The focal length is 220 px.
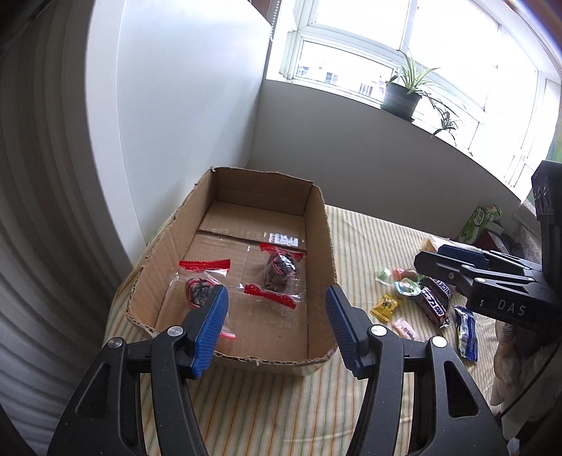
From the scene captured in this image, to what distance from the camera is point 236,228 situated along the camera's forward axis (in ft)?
0.99

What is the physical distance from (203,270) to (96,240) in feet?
0.45

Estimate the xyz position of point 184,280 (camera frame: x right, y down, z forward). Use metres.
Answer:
(-0.104, 0.054, 0.224)

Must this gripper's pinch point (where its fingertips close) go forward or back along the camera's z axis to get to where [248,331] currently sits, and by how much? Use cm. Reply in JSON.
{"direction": "forward", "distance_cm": 6.4}

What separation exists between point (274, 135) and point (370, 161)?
1.193ft

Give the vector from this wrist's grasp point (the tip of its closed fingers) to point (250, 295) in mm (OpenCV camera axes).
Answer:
(-29, 32, 94)

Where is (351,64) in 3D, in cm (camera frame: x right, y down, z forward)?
(48.7, -110.4, 103.4)

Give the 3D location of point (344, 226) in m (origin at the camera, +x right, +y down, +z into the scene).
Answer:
(0.115, -0.011, 0.356)

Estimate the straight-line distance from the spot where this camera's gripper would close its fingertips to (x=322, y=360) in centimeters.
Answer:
6.5

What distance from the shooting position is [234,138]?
20.47 inches

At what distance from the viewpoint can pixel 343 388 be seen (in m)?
0.17

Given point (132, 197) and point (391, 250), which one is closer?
point (132, 197)

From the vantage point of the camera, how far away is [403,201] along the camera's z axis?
797mm

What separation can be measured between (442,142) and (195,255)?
90.0cm

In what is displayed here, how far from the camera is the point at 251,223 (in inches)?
12.42

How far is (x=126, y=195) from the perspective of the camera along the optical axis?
0.17m

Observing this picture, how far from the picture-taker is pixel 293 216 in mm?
347

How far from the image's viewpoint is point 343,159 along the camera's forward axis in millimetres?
734

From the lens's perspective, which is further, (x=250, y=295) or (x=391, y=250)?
(x=391, y=250)

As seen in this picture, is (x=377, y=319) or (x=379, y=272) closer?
(x=377, y=319)

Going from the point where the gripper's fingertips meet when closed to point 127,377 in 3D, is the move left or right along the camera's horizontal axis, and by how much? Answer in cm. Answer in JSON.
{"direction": "left", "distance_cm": 5.2}

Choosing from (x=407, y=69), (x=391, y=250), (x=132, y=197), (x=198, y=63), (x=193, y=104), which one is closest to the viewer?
(x=132, y=197)

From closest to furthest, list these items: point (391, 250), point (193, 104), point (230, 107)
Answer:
1. point (193, 104)
2. point (391, 250)
3. point (230, 107)

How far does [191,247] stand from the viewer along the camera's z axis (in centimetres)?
26.4

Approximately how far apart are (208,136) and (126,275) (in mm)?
274

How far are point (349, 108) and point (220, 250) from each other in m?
0.64

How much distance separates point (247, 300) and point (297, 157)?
2.136 ft
